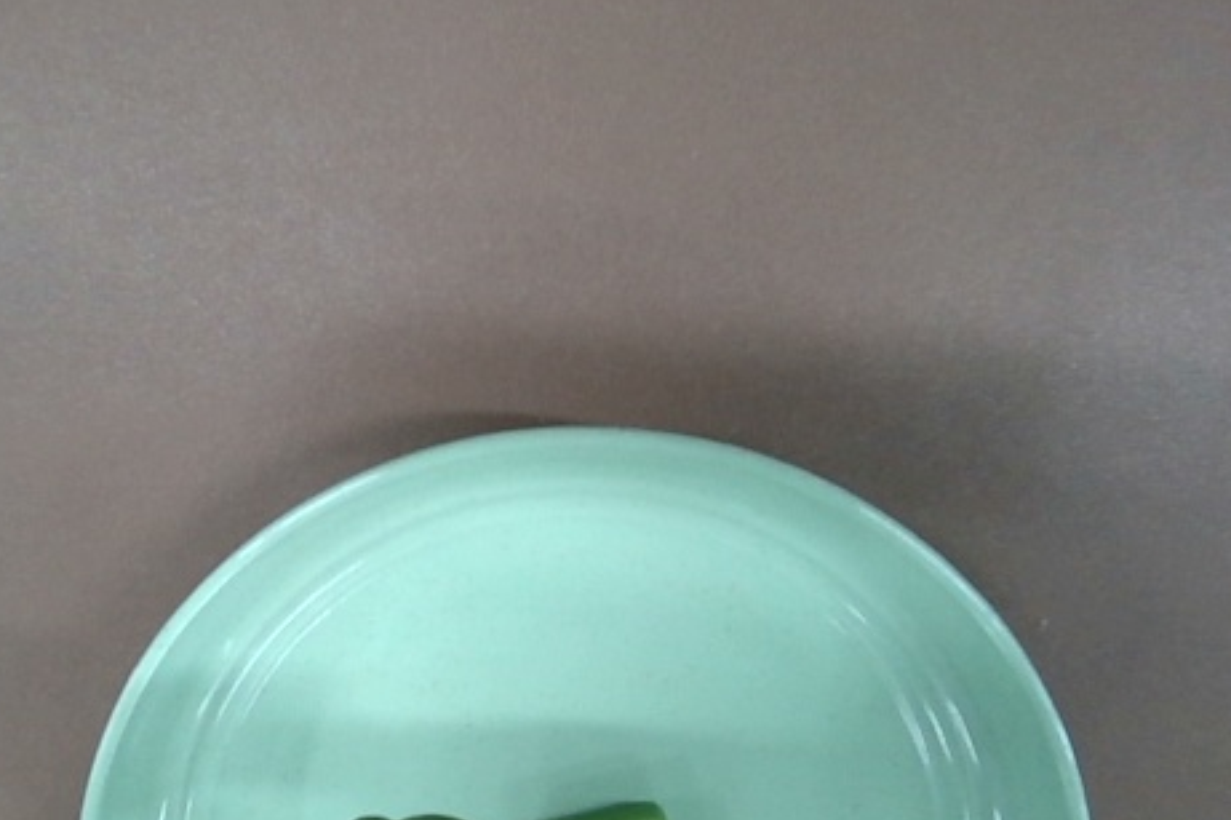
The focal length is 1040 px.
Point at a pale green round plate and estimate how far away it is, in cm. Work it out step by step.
Position in the image: (519, 629)
Edge pixels: (128, 683), (1085, 815)
Size in the image = √((1085 - 128)² + (815 - 683)²) = 966 px
True size ≈ 18.2 cm
Depth = focal length × true size / size in the image = 1040 × 18.2 / 966 = 19.6 cm
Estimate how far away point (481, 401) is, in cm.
21.0
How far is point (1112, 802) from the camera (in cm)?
22.4
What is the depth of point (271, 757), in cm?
22.2
